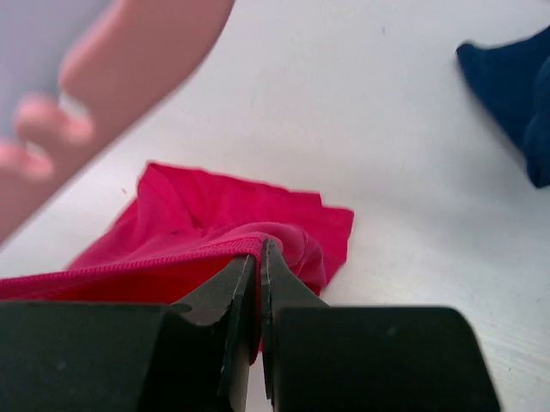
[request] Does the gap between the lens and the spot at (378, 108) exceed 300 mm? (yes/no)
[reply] Yes.
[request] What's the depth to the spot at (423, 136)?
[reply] 36.8 cm.
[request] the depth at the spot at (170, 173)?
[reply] 44.2 cm.
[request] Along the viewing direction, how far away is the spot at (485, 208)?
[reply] 32.0 cm.
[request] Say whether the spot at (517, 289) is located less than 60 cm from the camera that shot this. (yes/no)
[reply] Yes.
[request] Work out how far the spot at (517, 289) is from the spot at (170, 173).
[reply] 39.8 cm.
